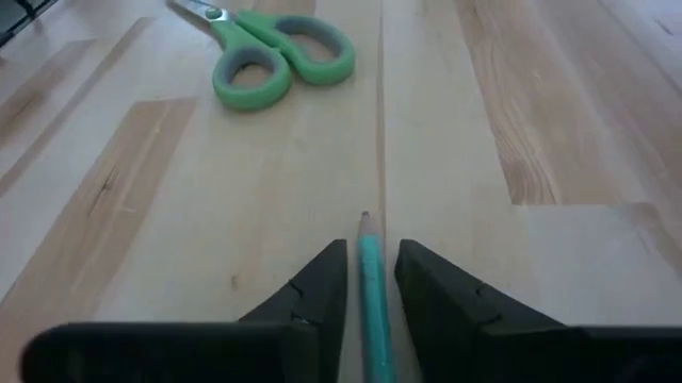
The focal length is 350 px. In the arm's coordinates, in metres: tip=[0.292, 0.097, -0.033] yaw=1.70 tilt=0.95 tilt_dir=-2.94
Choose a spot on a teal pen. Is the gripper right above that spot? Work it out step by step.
Teal pen: at (377, 346)
Spot straight below the gripper: (375, 252)
Error right in the image ~ -0.001 m
Error up in the image ~ -0.029 m
Image right, in the arm's axes = (cos(yaw), sin(yaw)) = (cos(1.70), sin(1.70)) = (-0.129, 0.992)
Image up, in the arm's axes = (-sin(yaw), cos(yaw)) = (-0.992, -0.129)
Move = error right * image right + error up * image up = -0.001 * (-0.129, 0.992) + (-0.029) * (-0.992, -0.129) = (0.029, 0.003) m
New position = tip + move = (0.292, 0.097) + (0.029, 0.003) = (0.321, 0.100) m
Length of the move = sqrt(0.029**2 + 0.003**2) = 0.029 m
Lined up (within 0.02 m)? 0.029 >= 0.02, so no
